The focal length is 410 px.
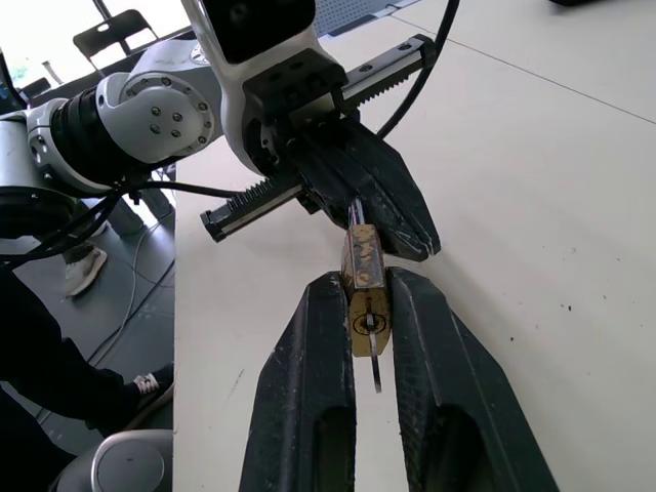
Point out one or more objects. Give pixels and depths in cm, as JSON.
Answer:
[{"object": "key", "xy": [373, 354], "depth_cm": 9.7}]

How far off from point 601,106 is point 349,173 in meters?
0.28

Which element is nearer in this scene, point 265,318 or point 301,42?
point 301,42

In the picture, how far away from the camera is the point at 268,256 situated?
0.31 m

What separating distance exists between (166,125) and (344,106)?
12.5 cm

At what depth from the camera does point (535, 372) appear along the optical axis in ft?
0.63

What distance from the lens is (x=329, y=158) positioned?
15.9 cm

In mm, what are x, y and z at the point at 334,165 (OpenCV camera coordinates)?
(4, -31, 155)

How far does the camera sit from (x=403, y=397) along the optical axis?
72mm

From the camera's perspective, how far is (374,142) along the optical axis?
0.532 feet

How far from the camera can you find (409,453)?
6.8cm

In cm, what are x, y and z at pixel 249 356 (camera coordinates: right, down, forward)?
(-4.7, 6.9, 25.3)

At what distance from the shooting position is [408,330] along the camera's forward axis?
7.5 centimetres

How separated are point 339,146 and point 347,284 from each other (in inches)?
3.37

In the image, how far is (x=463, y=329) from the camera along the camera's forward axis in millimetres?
71

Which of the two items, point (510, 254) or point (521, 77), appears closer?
point (510, 254)

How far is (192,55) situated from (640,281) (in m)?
0.27
